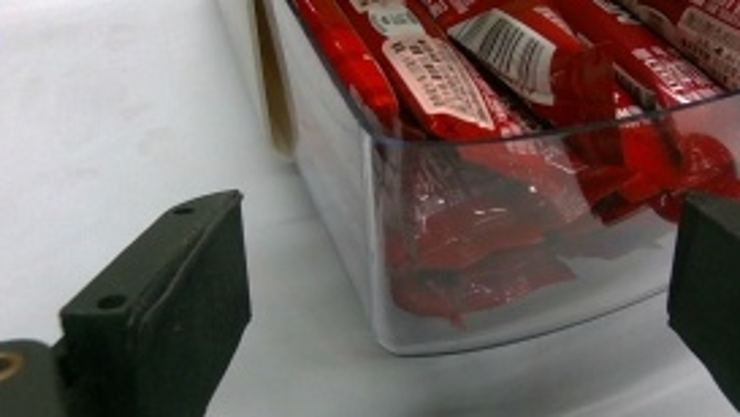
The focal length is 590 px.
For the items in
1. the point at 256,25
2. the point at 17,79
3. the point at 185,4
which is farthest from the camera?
the point at 185,4

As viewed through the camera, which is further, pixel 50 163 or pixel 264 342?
pixel 50 163

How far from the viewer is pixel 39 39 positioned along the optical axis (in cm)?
23.2

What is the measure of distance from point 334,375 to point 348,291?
2.3 cm

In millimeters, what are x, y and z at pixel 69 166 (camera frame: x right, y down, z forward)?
(-92, -13, 187)

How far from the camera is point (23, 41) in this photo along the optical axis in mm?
231

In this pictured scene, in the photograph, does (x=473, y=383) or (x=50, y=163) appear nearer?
(x=473, y=383)

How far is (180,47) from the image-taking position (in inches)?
8.99

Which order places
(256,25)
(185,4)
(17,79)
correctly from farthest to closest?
(185,4)
(17,79)
(256,25)

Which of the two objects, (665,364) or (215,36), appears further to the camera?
(215,36)

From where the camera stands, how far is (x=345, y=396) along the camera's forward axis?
13.8 cm

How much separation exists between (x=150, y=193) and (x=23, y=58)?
0.306 ft

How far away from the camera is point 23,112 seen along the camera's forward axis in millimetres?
204

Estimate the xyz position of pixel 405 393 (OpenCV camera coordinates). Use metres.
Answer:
(0.008, 0.043, 0.138)

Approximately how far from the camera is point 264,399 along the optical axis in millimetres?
138

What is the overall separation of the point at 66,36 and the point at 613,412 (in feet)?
0.76

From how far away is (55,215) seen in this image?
17.4 cm

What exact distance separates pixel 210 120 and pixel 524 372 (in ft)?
0.42

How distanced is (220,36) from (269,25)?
11.0 cm

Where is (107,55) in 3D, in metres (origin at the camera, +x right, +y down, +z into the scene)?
(-0.098, -0.058, 0.225)

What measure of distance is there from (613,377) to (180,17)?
0.683 ft

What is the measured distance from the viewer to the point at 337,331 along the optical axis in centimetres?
14.9

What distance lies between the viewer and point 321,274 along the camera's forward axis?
0.16 metres
